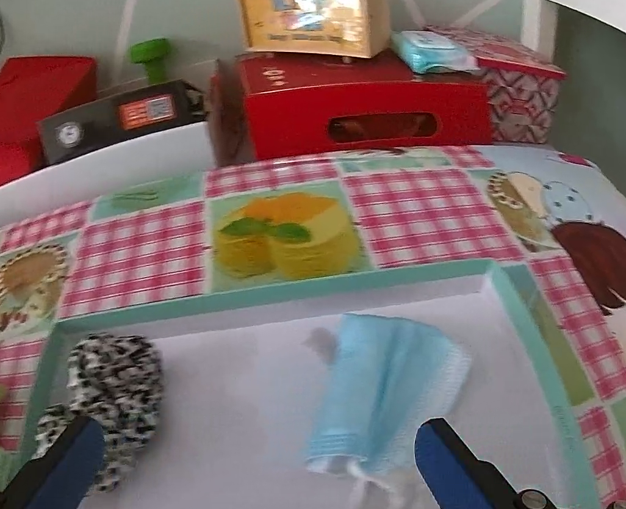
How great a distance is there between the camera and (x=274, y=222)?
299 millimetres

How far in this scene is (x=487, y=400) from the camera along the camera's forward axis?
0.603ft

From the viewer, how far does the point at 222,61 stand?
604 mm

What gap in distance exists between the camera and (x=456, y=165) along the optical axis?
1.162ft

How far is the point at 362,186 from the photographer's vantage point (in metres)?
0.327

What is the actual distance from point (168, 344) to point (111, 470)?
0.300 feet

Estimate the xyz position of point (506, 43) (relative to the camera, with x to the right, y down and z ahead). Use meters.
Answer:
(0.369, -0.399, 0.548)

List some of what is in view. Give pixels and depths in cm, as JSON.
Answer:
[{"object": "leopard-print scrunchie", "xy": [119, 379], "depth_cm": 17.0}, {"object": "blue face mask", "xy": [384, 386], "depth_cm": 17.2}, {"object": "black box", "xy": [122, 120], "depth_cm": 36.5}]

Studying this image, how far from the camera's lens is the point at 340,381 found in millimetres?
177

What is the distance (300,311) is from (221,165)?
25.8 cm

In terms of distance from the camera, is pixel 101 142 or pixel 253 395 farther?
pixel 101 142

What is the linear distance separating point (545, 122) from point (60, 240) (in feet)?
2.423

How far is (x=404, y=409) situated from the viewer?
168mm

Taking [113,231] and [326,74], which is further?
[326,74]

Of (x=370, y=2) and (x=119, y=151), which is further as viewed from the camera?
(x=370, y=2)

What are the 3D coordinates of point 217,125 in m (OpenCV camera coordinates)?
(-0.110, -0.160, 0.428)

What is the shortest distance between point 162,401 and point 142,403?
24 millimetres

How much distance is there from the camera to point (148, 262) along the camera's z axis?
276 millimetres
